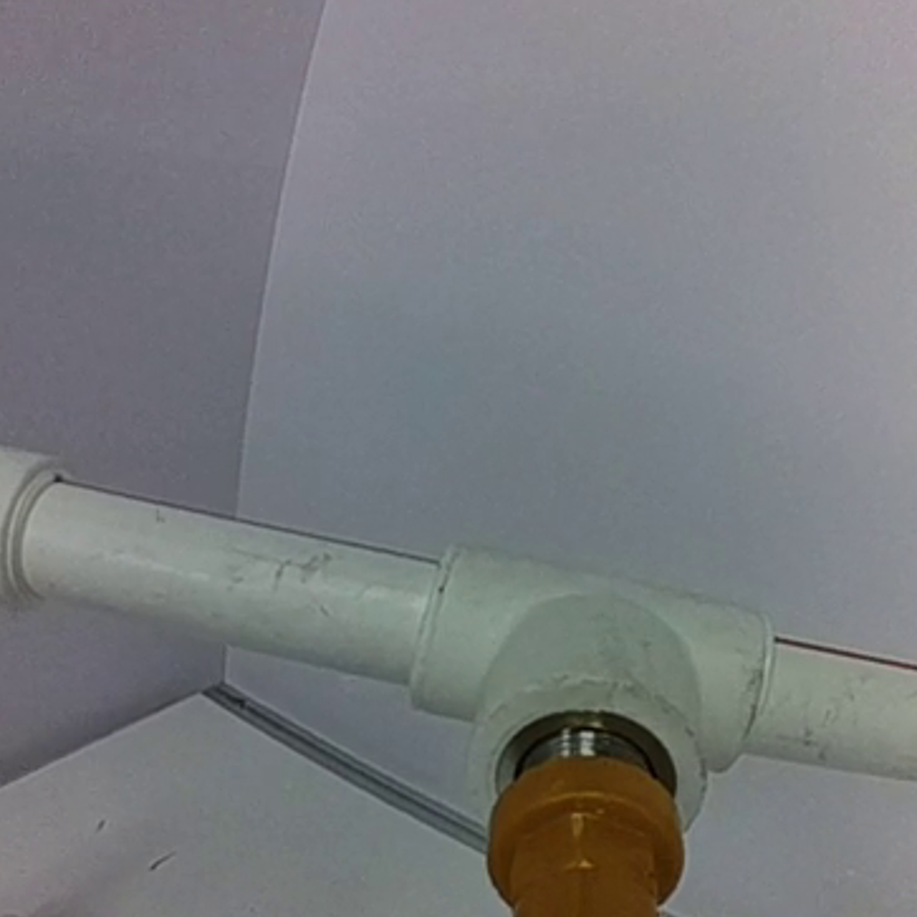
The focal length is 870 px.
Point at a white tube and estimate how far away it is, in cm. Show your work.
Location: (246, 587)
Opposite edges: (211, 638), (236, 521)
Size in the image = sqrt((236 - 211)**2 + (638 - 521)**2) = 120 px
Real size ~ 2.3 cm
Depth = focal length * real size / size in the image = 870 * 2.3 / 120 = 16.7 cm
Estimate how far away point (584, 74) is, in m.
0.56
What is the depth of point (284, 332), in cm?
71.5
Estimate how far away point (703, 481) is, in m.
0.59
